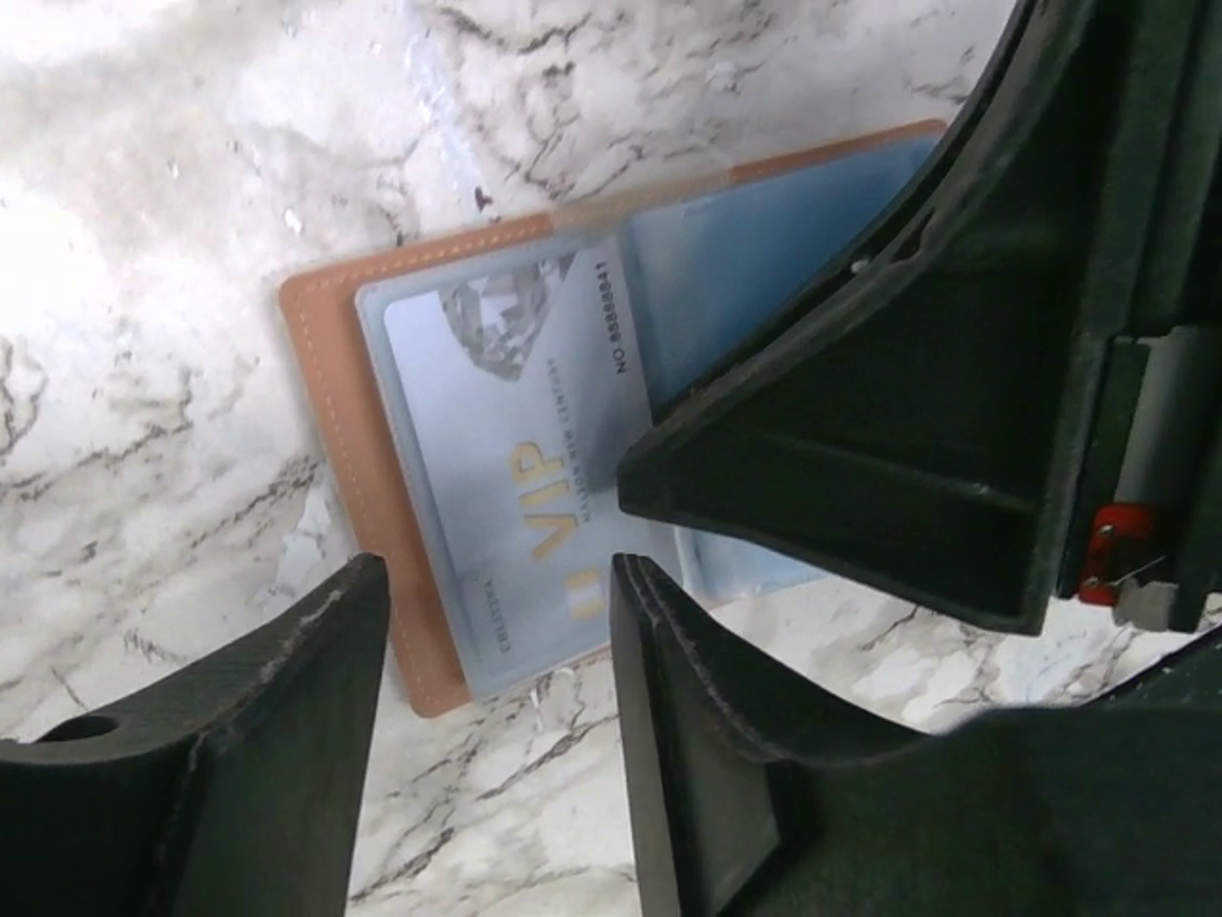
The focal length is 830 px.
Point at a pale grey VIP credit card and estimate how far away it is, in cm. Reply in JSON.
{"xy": [503, 329], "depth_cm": 17.3}
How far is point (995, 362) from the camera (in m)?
0.13
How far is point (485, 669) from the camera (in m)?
0.19
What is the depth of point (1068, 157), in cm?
10.4
